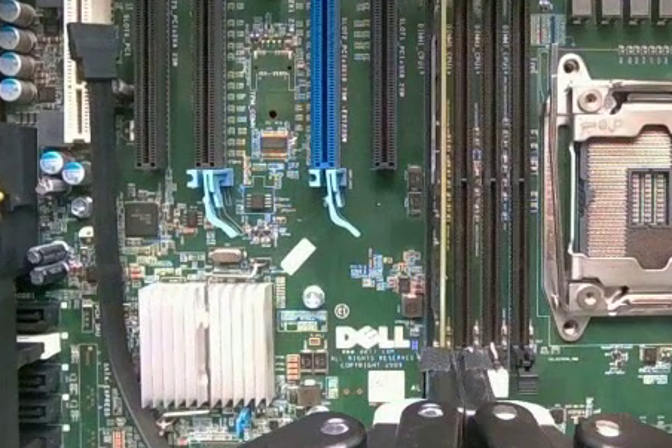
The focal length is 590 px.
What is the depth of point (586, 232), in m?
0.209
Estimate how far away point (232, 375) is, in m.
0.201
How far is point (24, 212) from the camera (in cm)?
20.0
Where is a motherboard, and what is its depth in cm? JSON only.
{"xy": [436, 58], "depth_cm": 20.8}
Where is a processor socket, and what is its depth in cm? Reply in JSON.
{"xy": [647, 160], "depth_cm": 20.9}
